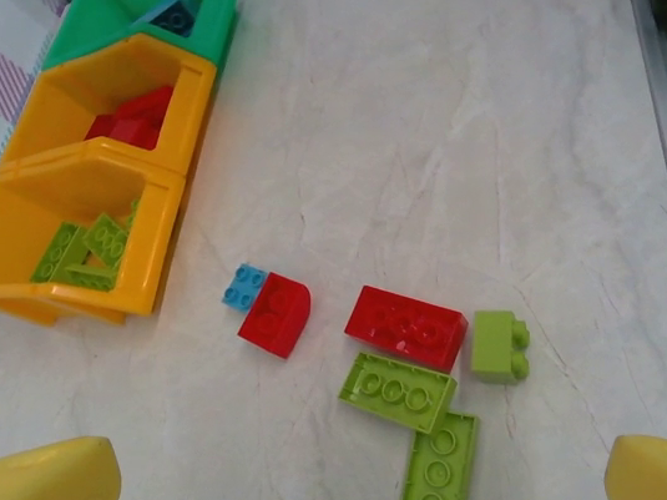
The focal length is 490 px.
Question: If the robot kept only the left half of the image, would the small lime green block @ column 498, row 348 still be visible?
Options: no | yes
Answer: no

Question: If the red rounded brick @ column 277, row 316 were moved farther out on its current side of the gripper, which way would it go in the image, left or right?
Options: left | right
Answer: left

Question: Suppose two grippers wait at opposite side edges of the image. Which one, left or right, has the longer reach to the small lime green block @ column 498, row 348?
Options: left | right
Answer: left

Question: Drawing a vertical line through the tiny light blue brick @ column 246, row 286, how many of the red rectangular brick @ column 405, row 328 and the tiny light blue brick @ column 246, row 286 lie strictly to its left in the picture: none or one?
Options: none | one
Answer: none

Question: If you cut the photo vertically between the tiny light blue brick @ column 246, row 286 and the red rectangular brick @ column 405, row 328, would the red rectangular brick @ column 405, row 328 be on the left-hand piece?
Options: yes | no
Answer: no

